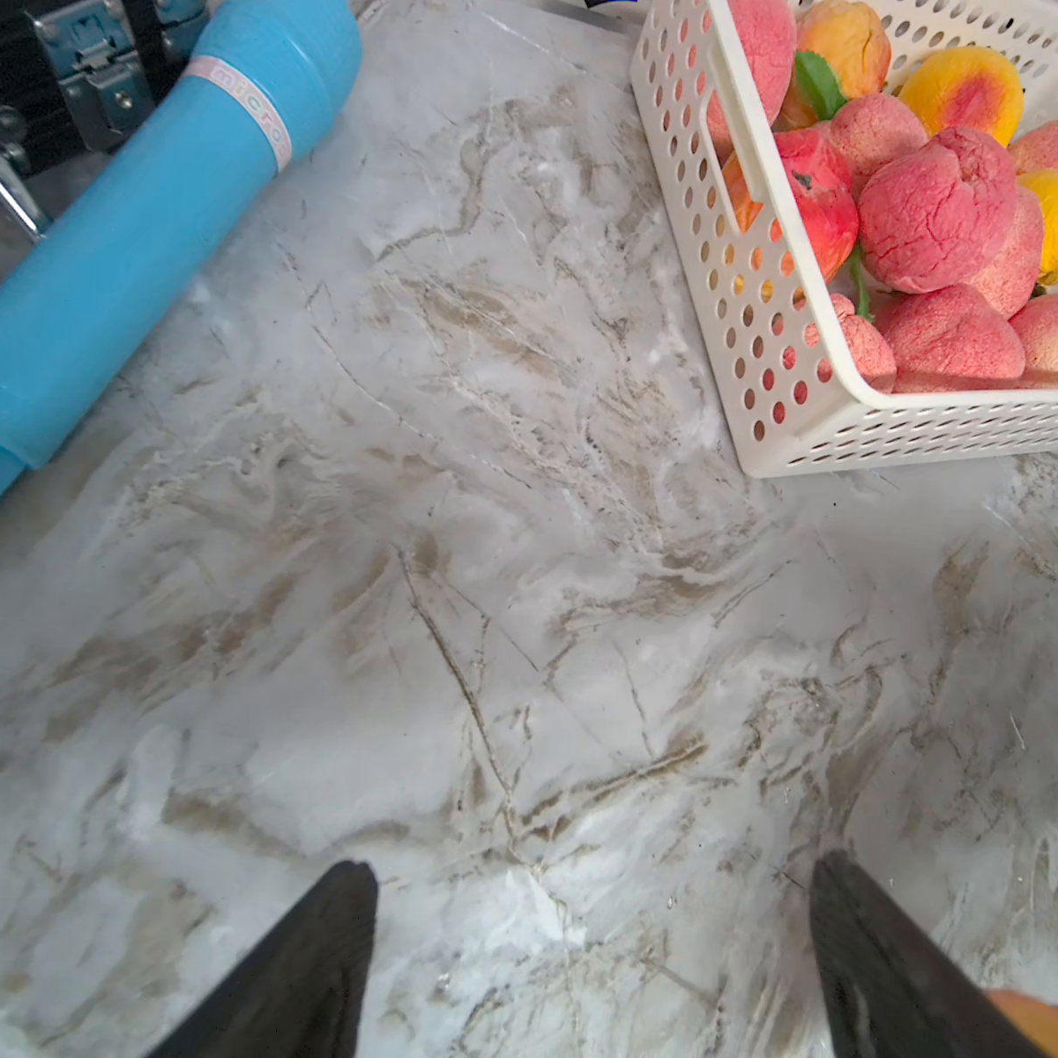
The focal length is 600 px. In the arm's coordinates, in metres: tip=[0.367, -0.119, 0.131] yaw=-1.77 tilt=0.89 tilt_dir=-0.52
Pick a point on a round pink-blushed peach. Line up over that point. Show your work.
Round pink-blushed peach: pixel (953, 343)
Spot straight below the gripper: (468, 840)
Error right in the picture ≈ 0.190 m
Error up in the picture ≈ 0.188 m
Picture right, in the arm's axes = (cos(yaw), sin(yaw)) = (cos(-1.77), sin(-1.77)) = (-0.198, -0.980)
Picture up, in the arm's axes = (-sin(yaw), cos(yaw)) = (0.980, -0.198)
Move = error right * picture right + error up * picture up = 0.190 * (-0.198, -0.980) + 0.188 * (0.980, -0.198) = (0.147, -0.223) m
Target = tip + move = (0.367, -0.119) + (0.147, -0.223) = (0.514, -0.342) m
Distance to move = sqrt(0.147^2 + (-0.223)^2) = 0.267 m
Lined up before moving (within 0.02 m)? 0.267 >= 0.02, so no
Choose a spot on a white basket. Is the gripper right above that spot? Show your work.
White basket: pixel (847, 428)
Spot straight below the gripper: (468, 840)
Error right in the picture ≈ 0.131 m
Error up in the picture ≈ 0.141 m
Picture right, in the arm's axes = (cos(yaw), sin(yaw)) = (cos(-1.77), sin(-1.77)) = (-0.198, -0.980)
Picture up, in the arm's axes = (-sin(yaw), cos(yaw)) = (0.980, -0.198)
Move = error right * picture right + error up * picture up = 0.131 * (-0.198, -0.980) + 0.141 * (0.980, -0.198) = (0.112, -0.156) m
Target = tip + move = (0.367, -0.119) + (0.112, -0.156) = (0.479, -0.275) m
Distance to move = sqrt(0.112^2 + (-0.156)^2) = 0.192 m
Lined up (within 0.02 m)? 0.192 >= 0.02, so no
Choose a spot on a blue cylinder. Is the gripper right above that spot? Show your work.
Blue cylinder: pixel (36, 354)
Spot straight below the gripper: (468, 840)
Error right in the picture ≈ -0.135 m
Error up in the picture ≈ 0.124 m
Picture right, in the arm's axes = (cos(yaw), sin(yaw)) = (cos(-1.77), sin(-1.77)) = (-0.198, -0.980)
Picture up, in the arm's axes = (-sin(yaw), cos(yaw)) = (0.980, -0.198)
Move = error right * picture right + error up * picture up = -0.135 * (-0.198, -0.980) + 0.124 * (0.980, -0.198) = (0.148, 0.108) m
Target = tip + move = (0.367, -0.119) + (0.148, 0.108) = (0.515, -0.011) m
Distance to move = sqrt(0.148^2 + 0.108^2) = 0.183 m
Lined up (within 0.02 m)? 0.183 >= 0.02, so no
